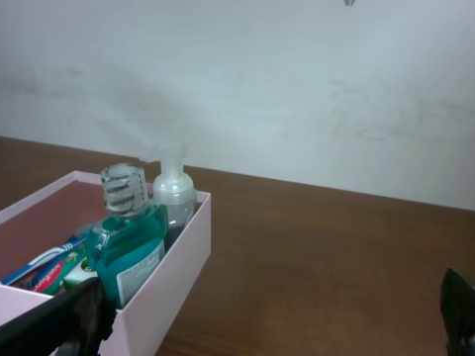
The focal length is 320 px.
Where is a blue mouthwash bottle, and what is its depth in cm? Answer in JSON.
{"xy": [124, 237], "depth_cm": 25.4}
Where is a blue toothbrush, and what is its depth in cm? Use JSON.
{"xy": [56, 251], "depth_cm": 38.4}
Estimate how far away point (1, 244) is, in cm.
33.1
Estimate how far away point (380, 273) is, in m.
0.424
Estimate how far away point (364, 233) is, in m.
0.508
